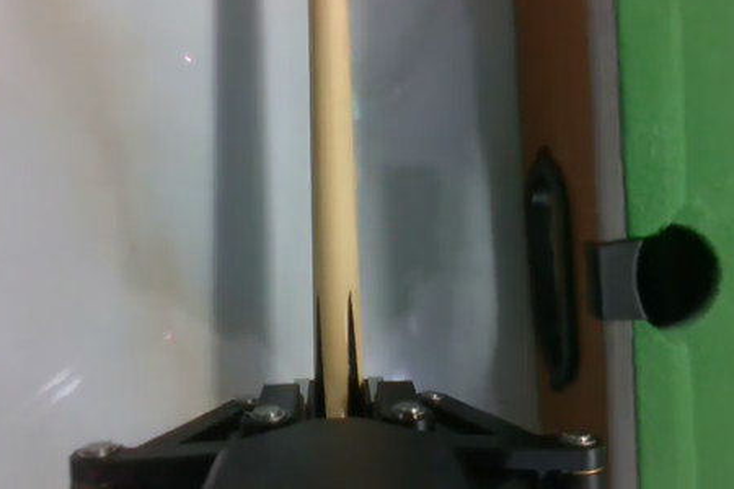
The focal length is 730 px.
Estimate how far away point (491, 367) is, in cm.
29.5
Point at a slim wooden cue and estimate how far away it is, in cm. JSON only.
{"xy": [336, 258], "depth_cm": 17.0}
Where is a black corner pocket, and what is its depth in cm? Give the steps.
Position in the image: (677, 266)
Opposite edges: (678, 225), (678, 323)
Size in pixels = 323 − 225 = 98 px
Physical size ≈ 3.2 cm
Depth = focal length × physical size / size in pixels = 730 × 3.2 / 98 = 23.8 cm
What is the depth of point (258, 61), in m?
0.279
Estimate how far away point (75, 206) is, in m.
0.279
